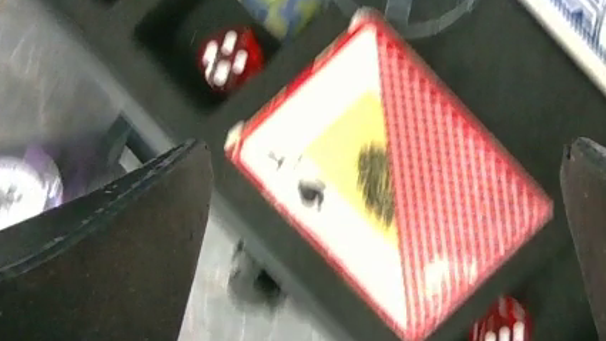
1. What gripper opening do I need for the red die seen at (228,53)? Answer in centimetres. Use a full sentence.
The span of the red die seen at (228,53) from edge to edge is 2.2 centimetres.
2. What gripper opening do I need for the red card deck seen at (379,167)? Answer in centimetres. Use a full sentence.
The span of the red card deck seen at (379,167) from edge to edge is 9.0 centimetres.
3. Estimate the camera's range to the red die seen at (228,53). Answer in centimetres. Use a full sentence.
The red die seen at (228,53) sits 21.6 centimetres from the camera.
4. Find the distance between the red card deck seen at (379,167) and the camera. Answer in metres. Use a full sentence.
In camera coordinates, the red card deck seen at (379,167) has a depth of 0.203 metres.
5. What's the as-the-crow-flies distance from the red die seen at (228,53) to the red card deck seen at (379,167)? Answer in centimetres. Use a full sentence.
From the red die seen at (228,53) to the red card deck seen at (379,167) it is 6.7 centimetres.
